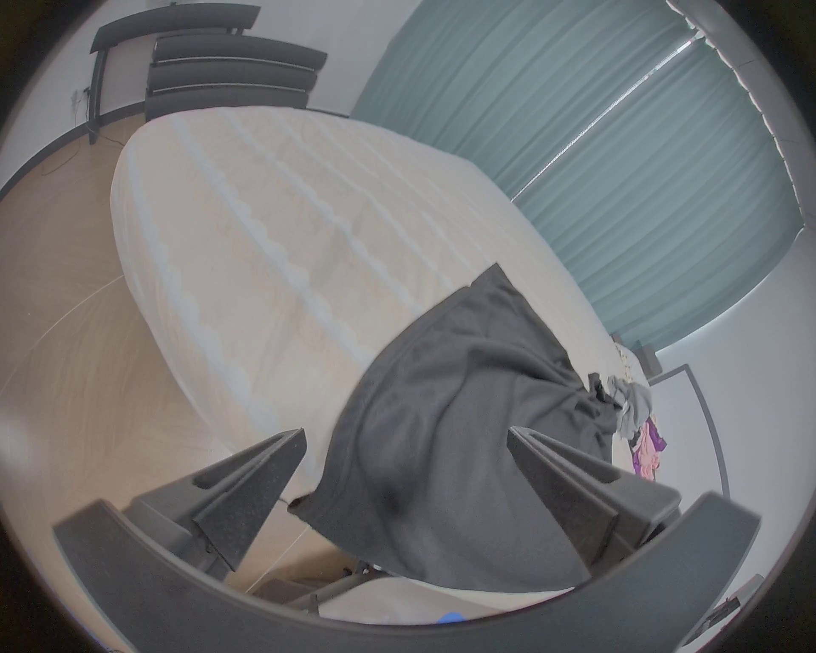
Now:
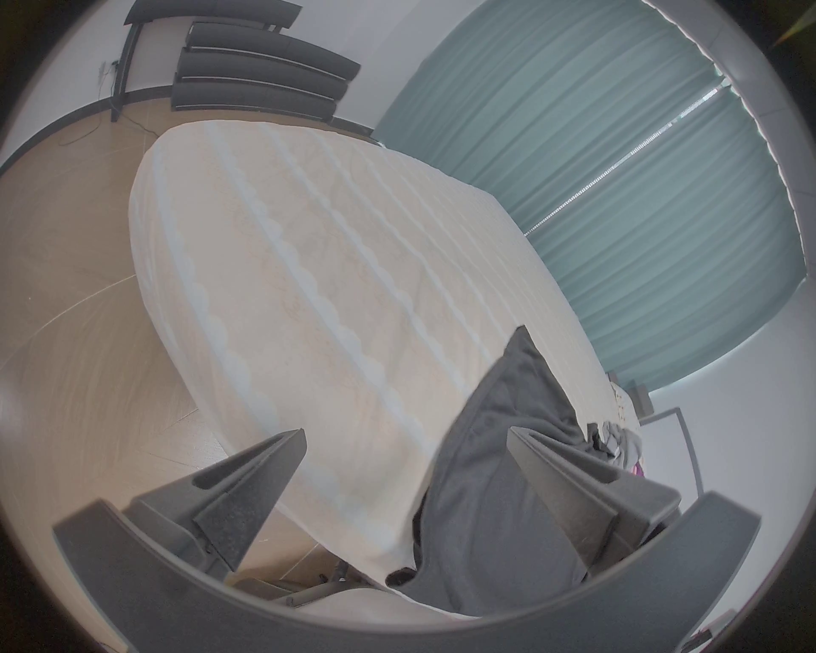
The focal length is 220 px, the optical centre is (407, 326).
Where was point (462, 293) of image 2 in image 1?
[418, 226]
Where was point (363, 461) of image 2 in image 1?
[276, 358]
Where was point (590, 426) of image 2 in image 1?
[592, 376]
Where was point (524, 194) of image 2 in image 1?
[506, 160]
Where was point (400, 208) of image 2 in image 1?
[351, 159]
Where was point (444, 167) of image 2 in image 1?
[423, 142]
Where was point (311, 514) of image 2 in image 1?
[219, 414]
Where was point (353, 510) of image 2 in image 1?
[263, 415]
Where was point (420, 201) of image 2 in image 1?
[377, 156]
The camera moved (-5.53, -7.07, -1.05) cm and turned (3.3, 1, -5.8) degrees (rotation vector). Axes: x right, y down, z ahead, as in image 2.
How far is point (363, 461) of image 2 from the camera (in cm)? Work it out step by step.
Match in image 1: (276, 358)
Lens distortion: too large to triangulate
Estimated depth: about 13.1 cm
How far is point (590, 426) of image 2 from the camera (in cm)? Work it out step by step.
Match in image 1: (592, 376)
Lens distortion: too large to triangulate
Estimated depth: about 44.3 cm
